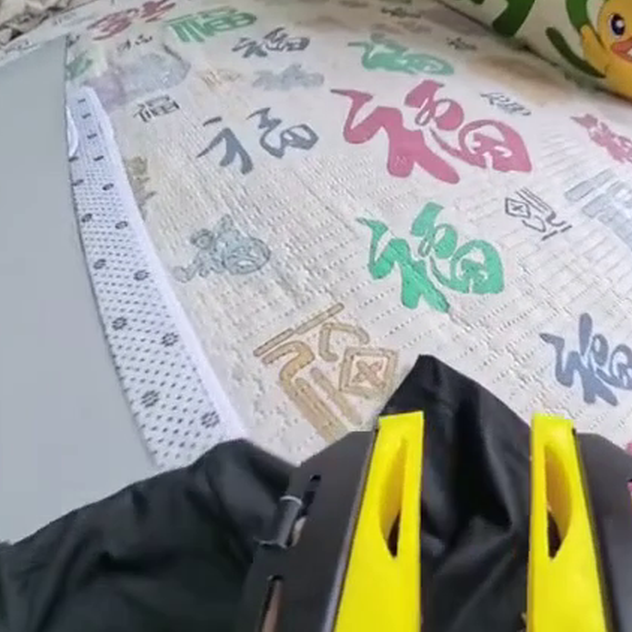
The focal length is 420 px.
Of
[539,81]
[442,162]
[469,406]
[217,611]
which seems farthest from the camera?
[539,81]

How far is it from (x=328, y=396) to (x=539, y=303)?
177 mm

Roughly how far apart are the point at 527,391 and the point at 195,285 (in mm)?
236

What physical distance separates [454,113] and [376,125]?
0.110 m

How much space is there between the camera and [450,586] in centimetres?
16.5

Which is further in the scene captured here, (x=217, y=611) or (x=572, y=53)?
(x=572, y=53)

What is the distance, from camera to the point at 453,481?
20.1 centimetres

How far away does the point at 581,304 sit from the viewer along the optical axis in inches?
11.49

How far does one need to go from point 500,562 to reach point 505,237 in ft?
0.863

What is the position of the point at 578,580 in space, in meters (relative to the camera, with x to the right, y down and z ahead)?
(0.043, 0.046, 0.053)

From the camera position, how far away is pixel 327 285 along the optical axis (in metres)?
0.296

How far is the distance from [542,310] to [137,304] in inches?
11.38

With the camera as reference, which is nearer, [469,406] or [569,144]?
[469,406]

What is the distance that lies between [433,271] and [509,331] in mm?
72

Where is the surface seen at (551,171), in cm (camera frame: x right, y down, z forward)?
(24.5, -17.4, 41.0)

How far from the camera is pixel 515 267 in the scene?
31.2cm

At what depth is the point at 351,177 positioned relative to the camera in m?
0.371

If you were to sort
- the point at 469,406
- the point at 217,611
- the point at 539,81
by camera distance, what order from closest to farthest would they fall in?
the point at 217,611 → the point at 469,406 → the point at 539,81

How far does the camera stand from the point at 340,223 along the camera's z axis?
1.091ft

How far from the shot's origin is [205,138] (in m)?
0.414

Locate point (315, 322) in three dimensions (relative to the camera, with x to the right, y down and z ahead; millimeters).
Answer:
(-1, 4, 278)

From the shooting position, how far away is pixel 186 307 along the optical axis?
28.6 cm

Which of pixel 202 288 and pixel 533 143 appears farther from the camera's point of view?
pixel 533 143
